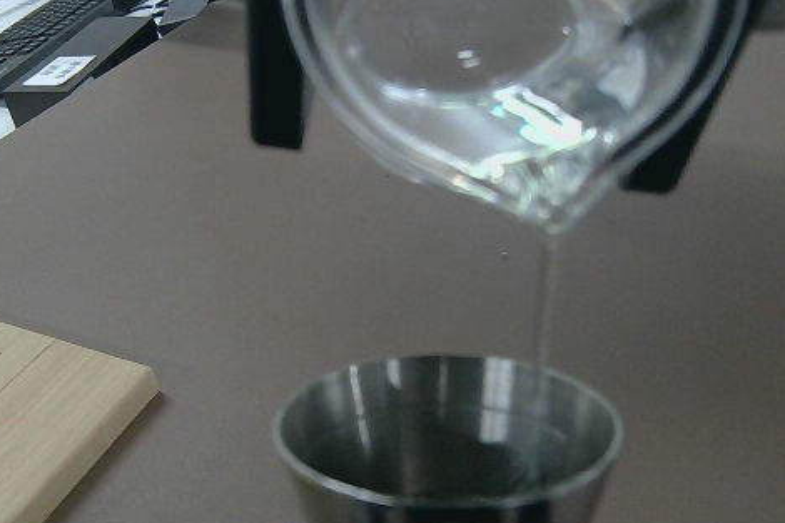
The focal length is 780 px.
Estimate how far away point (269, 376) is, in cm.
40.1
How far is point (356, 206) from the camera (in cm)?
52.7
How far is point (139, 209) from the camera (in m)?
0.545
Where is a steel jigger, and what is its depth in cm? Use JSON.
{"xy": [453, 473], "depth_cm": 13.8}
